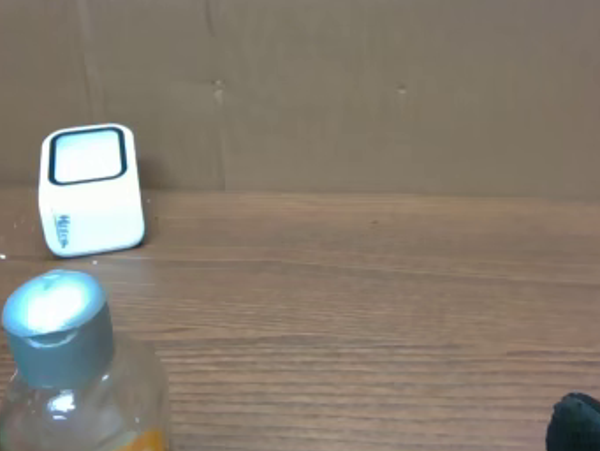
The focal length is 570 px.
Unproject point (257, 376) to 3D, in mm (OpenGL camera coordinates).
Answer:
(-28, -98, -375)

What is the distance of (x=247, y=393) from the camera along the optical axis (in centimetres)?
36.1

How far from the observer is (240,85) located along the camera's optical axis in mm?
597

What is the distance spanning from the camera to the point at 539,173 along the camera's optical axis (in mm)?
598

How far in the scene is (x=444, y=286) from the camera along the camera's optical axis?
0.465 m

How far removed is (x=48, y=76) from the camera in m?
0.622

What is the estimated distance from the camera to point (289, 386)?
0.365 metres

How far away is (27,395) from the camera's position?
6.90 inches

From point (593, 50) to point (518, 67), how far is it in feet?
0.221

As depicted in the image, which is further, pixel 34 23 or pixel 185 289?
pixel 34 23

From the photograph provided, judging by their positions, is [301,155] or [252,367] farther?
[301,155]

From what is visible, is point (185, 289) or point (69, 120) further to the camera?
point (69, 120)

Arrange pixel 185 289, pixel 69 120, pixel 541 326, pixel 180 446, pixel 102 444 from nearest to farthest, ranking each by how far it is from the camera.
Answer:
1. pixel 102 444
2. pixel 180 446
3. pixel 541 326
4. pixel 185 289
5. pixel 69 120

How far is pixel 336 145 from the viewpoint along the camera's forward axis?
0.614 meters

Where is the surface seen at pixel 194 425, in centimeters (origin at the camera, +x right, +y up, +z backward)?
(-6.3, -11.8, -33.7)

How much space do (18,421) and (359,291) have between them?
314mm

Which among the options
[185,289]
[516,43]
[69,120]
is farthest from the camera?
[69,120]

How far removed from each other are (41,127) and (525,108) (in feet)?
1.744

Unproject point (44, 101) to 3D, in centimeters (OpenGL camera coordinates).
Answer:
(-29.2, 14.2, -63.6)

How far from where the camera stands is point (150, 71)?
60.3cm

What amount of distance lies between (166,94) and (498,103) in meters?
0.346

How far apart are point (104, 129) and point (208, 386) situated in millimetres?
317

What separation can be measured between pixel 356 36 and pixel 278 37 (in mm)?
77
